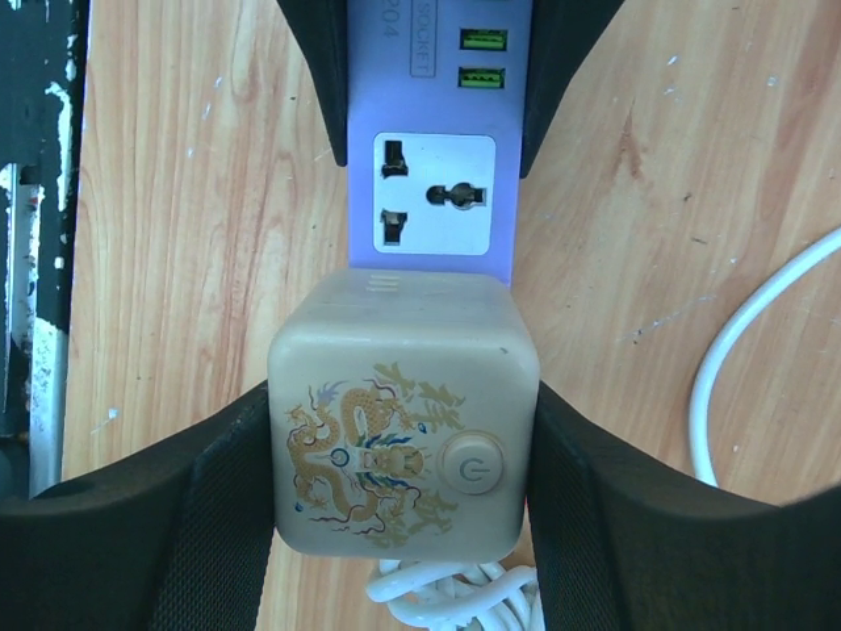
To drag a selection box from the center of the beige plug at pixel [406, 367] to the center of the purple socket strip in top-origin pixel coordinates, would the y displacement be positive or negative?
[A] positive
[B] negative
[B]
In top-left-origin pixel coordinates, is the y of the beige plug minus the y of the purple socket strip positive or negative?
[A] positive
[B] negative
[A]
